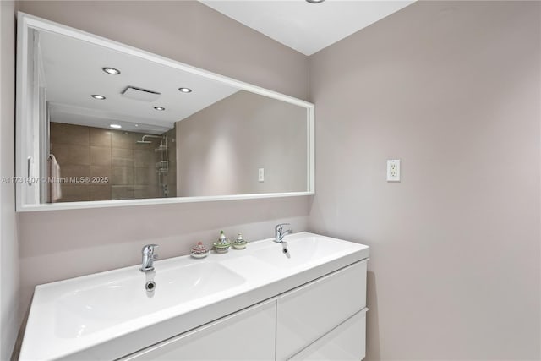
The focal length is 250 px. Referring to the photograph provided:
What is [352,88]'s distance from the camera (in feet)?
5.59

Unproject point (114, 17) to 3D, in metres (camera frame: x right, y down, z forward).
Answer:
(-0.70, -0.73, 1.13)

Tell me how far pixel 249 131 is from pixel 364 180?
0.81 metres

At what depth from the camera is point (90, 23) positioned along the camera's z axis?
1077mm

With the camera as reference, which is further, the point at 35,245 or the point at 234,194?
the point at 234,194

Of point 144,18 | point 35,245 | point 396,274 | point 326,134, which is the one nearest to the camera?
point 35,245

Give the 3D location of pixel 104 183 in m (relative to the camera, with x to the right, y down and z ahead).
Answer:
(-0.72, 0.01, 1.10)

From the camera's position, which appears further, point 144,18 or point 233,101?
point 233,101

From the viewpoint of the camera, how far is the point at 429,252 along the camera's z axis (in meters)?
1.36

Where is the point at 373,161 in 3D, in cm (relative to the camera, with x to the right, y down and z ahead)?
(65, -12, 159)

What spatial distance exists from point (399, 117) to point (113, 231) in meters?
1.61

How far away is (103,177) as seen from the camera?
1.10 metres

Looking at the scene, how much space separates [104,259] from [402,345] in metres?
1.64

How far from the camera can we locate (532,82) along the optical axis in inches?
41.7

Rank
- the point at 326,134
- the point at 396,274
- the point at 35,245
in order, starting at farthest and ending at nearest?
the point at 326,134 > the point at 396,274 > the point at 35,245

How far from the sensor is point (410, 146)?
1429 millimetres

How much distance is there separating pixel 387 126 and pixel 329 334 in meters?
1.20

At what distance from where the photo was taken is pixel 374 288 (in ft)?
5.22

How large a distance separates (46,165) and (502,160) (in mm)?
1905

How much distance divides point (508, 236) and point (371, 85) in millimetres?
1054

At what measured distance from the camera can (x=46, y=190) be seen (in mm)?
970

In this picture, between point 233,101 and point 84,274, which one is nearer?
point 84,274

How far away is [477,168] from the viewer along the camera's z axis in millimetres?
1199
